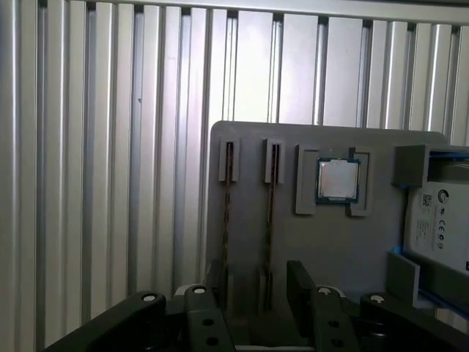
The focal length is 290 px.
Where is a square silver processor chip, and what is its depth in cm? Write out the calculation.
Pixel: (338, 177)
Edges: (337, 202), (339, 159)
Apparent span = √((339 − 337)² + (202 − 159)²) = 43 px
Real span ≈ 3.5 cm
Distance = focal length × real span ÷ apparent span = 290 × 3.5 ÷ 43 = 23.6 cm
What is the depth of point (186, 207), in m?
0.252
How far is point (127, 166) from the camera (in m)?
0.249
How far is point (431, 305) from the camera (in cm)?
21.8
